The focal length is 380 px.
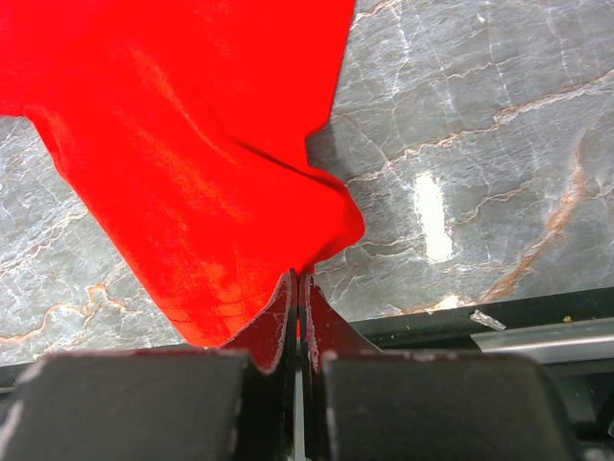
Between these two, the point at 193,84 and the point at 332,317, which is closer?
the point at 332,317

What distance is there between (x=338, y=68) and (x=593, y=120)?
0.375 ft

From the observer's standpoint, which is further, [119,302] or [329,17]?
[119,302]

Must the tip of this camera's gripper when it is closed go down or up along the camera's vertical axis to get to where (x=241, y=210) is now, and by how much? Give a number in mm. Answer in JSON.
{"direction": "up", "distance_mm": 31}

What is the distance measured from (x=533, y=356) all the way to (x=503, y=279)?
4.1 cm

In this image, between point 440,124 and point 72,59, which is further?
point 72,59

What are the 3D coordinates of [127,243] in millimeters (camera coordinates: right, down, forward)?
(-98, 7, 205)

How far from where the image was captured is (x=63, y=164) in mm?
205

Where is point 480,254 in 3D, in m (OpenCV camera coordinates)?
(0.083, 0.011, 0.176)

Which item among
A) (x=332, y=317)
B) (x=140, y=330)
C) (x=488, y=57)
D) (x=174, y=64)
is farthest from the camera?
(x=140, y=330)

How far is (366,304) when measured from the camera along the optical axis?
0.190 m

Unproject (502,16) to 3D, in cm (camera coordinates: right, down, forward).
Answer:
(8.6, -9.4, 16.3)

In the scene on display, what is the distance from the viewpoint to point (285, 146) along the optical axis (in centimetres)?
18.4

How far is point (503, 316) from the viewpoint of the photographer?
0.187 metres

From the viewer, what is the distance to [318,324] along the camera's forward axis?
0.308 ft

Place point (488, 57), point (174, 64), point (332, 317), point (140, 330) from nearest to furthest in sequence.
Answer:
point (332, 317) → point (488, 57) → point (174, 64) → point (140, 330)

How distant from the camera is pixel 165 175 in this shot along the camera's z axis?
7.71 inches

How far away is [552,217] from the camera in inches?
6.62

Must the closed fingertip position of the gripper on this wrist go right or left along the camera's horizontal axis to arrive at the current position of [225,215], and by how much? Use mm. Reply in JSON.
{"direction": "left", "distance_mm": 38}

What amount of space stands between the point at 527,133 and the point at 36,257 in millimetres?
276

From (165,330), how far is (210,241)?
0.063 meters

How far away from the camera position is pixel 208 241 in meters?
0.196

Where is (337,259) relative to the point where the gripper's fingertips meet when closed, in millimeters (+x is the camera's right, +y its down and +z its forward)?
(18, -6, 41)

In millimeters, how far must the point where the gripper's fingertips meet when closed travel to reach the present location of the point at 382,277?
55

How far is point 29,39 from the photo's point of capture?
20.2 centimetres

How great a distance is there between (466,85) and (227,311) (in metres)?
0.160

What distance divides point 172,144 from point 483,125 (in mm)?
151
